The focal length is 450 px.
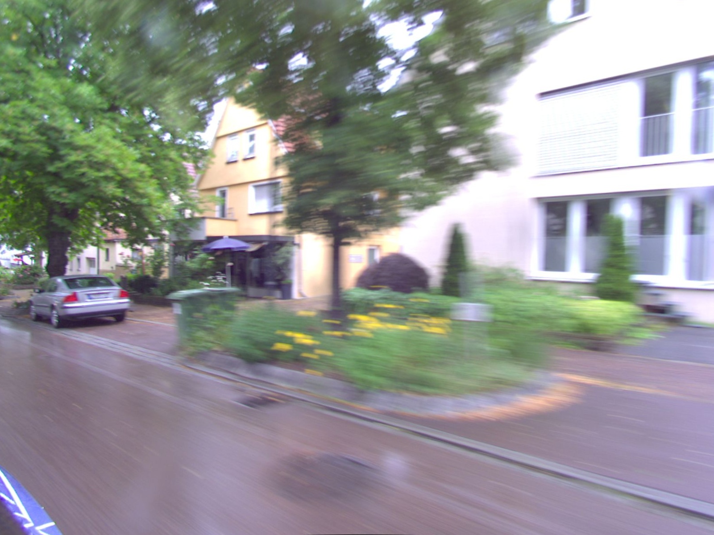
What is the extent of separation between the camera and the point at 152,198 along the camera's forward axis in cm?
1361

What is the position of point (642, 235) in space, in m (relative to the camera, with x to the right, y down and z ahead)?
(6.78, -0.74, 10.48)

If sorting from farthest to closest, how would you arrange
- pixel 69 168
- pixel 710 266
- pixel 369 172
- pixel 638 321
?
pixel 69 168
pixel 710 266
pixel 638 321
pixel 369 172

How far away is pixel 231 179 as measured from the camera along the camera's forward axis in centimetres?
2142

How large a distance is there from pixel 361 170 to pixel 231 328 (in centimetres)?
353

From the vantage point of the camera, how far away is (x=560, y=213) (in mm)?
15815

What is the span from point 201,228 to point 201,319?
12.4 metres

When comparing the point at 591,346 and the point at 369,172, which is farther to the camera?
the point at 591,346

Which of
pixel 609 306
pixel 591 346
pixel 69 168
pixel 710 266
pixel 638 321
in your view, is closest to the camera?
pixel 591 346

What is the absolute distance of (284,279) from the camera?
18.6m

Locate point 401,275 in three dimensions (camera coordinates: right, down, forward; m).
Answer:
(1.08, 0.18, 10.83)

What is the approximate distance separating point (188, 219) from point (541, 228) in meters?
15.6

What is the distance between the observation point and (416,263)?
1115 cm

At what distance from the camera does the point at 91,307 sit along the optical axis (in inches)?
479

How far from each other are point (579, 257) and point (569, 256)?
248 millimetres

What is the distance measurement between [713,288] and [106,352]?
1455 centimetres

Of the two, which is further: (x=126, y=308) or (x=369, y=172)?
(x=126, y=308)

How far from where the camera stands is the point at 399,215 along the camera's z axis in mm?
6019

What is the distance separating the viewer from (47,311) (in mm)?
12599

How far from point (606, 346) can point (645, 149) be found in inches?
225

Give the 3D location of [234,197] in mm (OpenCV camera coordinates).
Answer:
(-5887, -3279, 21454)

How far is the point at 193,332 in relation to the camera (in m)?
8.60
